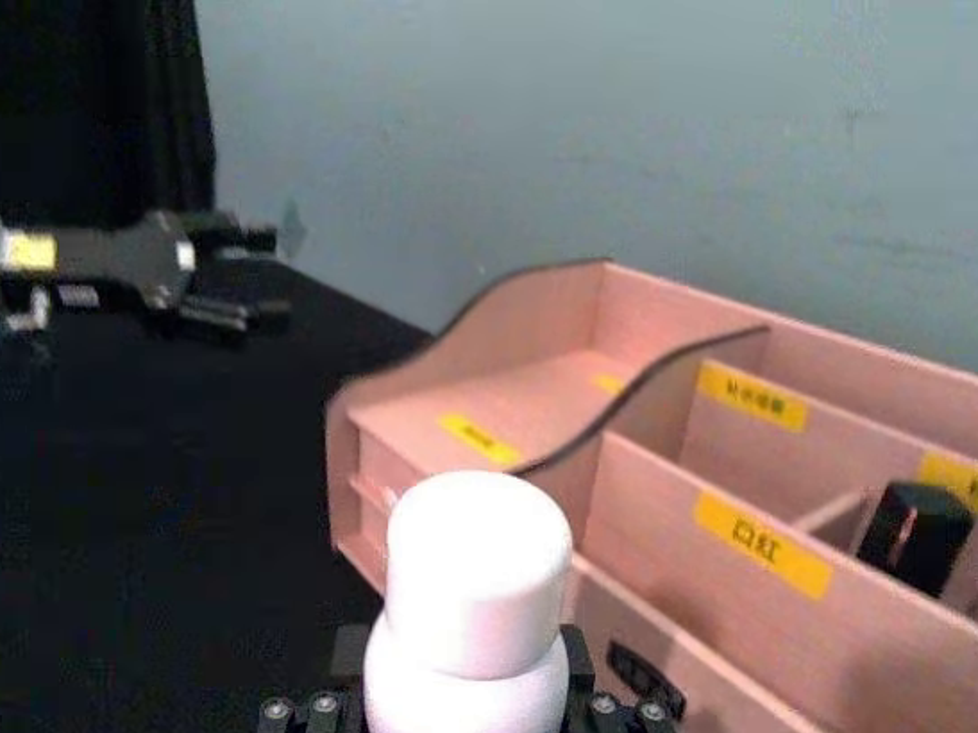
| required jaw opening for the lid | 1.2 inches |
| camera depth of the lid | 4.7 inches |
